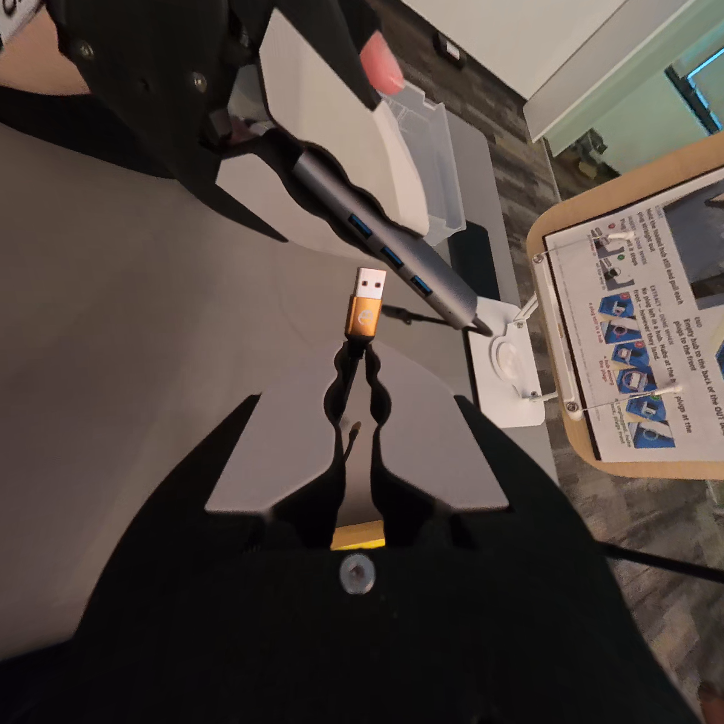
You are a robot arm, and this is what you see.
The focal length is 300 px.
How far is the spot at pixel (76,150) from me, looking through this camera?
0.287 meters.
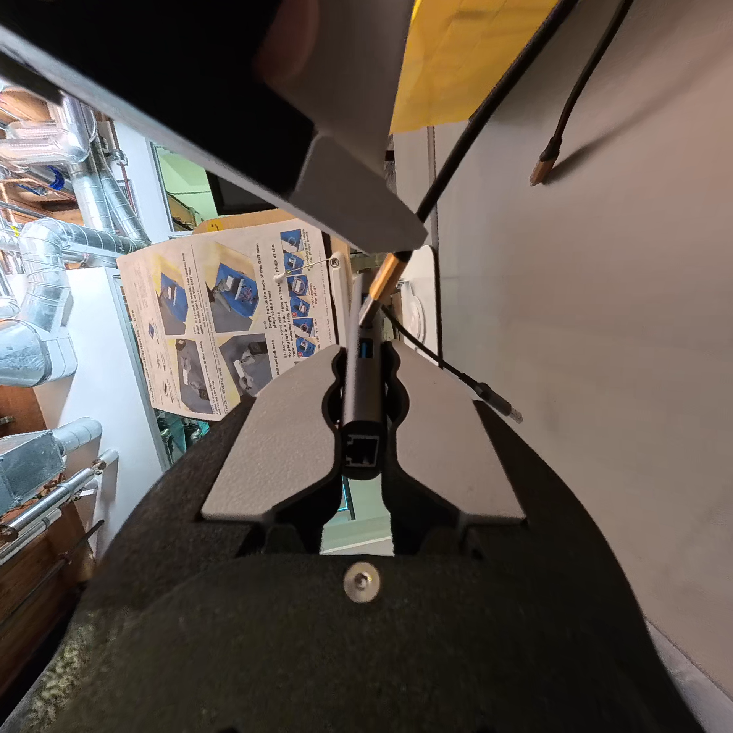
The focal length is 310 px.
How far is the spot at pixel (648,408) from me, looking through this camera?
0.169 meters.
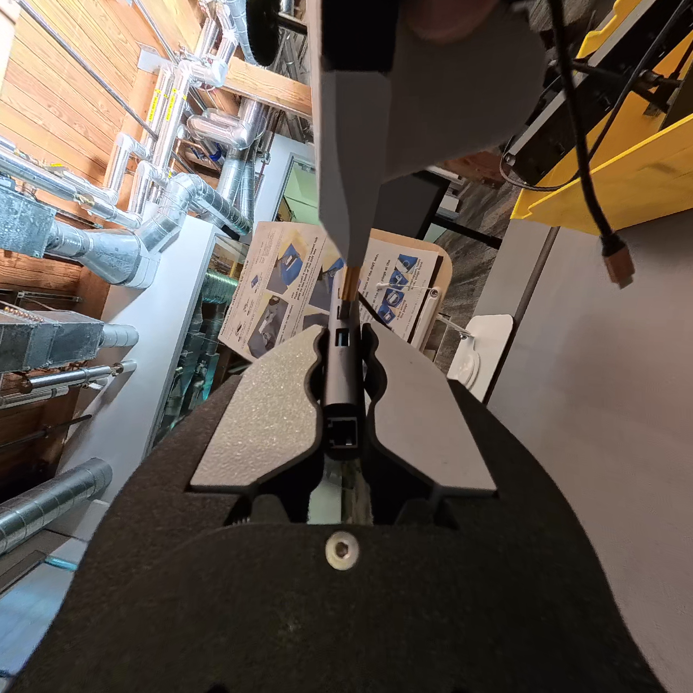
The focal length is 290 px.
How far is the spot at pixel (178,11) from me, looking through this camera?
2.146 meters.
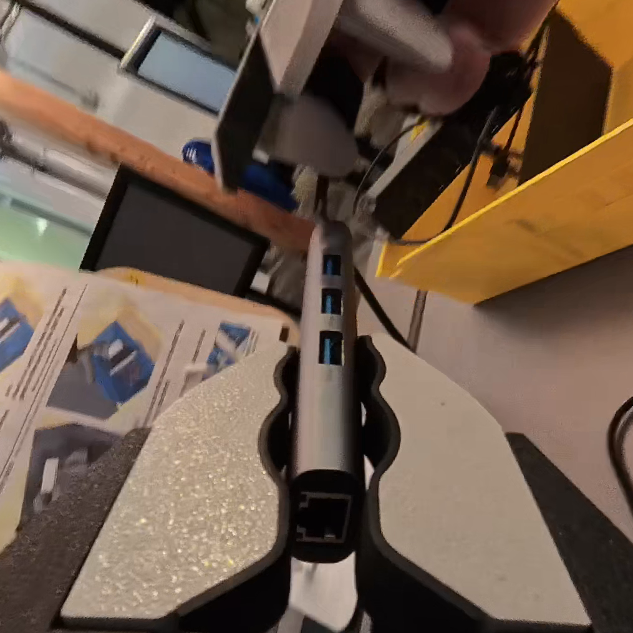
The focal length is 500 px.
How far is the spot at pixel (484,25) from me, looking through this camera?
0.229 meters.
